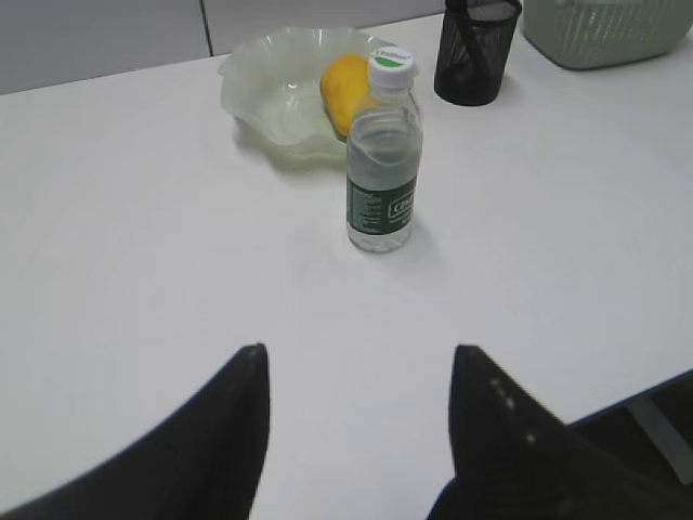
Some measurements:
* **larger camera distance pixel 243,111 or pixel 422,247:** Pixel 243,111
* **pixel 389,459 depth value:** 344 mm
* **yellow mango (x, y):** 343,89
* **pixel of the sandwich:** Not in the image
* **range to the ruffled pale green plate:** 603 mm
